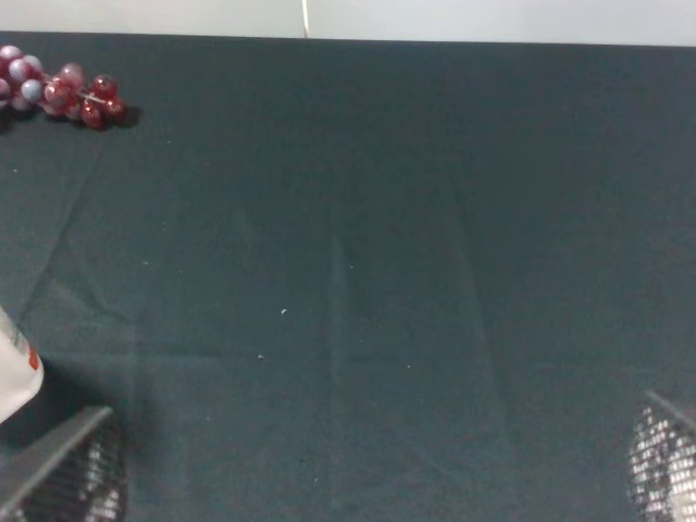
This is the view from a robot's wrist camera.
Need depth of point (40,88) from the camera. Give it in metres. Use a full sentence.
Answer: Point (40,88) appears at a camera distance of 0.558 metres.
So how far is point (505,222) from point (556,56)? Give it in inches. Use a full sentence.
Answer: The distance from point (505,222) to point (556,56) is 9.0 inches.
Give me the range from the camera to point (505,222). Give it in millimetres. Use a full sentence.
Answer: Measured from the camera, point (505,222) is 492 millimetres away.
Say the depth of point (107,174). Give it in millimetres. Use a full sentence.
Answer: From the lens, point (107,174) is about 531 millimetres away.
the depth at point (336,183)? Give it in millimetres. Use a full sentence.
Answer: The estimated depth of point (336,183) from the camera is 521 millimetres.
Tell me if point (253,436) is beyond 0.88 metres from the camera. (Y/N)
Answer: N.
